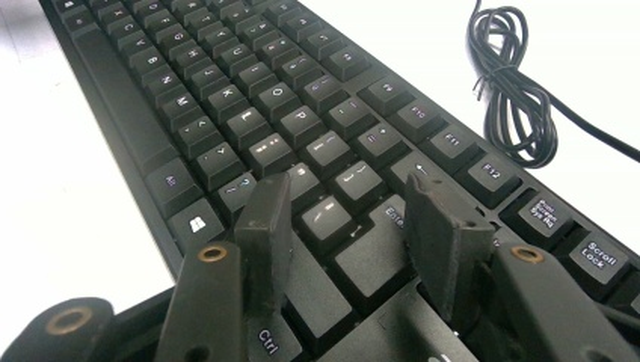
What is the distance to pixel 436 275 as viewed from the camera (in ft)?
0.245

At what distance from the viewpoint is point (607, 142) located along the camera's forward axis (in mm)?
113

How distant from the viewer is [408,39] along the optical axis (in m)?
0.203

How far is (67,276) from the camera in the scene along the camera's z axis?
129mm

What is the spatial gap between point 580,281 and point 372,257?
6.6 centimetres

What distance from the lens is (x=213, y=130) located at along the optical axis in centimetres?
14.1

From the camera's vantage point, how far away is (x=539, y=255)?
6.4 cm

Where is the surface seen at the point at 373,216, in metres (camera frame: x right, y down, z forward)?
(0.019, 0.013, 0.115)

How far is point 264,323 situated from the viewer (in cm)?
10.0

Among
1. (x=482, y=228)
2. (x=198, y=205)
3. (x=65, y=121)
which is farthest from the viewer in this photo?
(x=65, y=121)

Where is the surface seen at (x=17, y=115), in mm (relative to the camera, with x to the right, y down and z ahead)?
(-165, -36, 178)

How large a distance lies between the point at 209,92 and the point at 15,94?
12.7 centimetres

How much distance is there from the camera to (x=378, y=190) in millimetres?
122

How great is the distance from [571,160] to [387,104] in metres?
0.092

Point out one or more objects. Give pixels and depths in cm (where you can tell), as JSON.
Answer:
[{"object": "cable coil", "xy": [512, 97]}, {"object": "keyboard", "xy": [227, 83], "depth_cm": 15.6}]

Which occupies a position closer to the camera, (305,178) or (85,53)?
(305,178)

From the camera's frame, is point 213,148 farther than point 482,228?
Yes

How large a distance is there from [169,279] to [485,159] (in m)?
0.130
